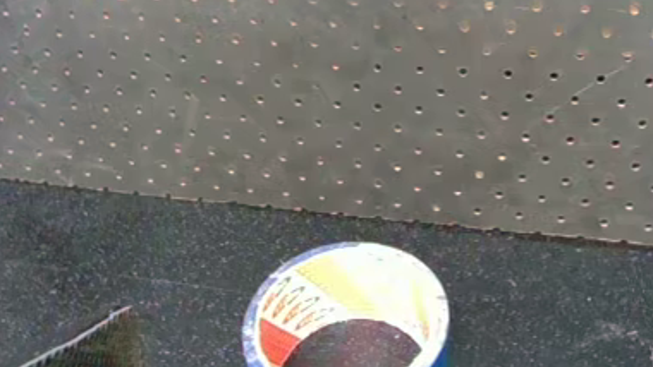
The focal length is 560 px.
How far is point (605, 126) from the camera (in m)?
0.325
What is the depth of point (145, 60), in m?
0.377
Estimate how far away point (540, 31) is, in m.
0.313
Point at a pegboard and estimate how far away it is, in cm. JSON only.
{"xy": [602, 42], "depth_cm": 30.8}
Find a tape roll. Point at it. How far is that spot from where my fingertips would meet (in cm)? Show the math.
Where the fingertips would meet: pixel (400, 313), depth: about 9.9 cm
Tape roll: pixel (346, 314), depth: about 30.1 cm
Forward = object depth - fingertip depth = 30.1 - 9.9 = 20.2 cm
Right of the fingertips: about -2.9 cm
Down from the fingertips: about 6.3 cm
Distance = sqrt(forward^2 + right^2 + down^2) = sqrt(20.2^2 + (-2.9)^2 + 6.3^2) = 21.4 cm
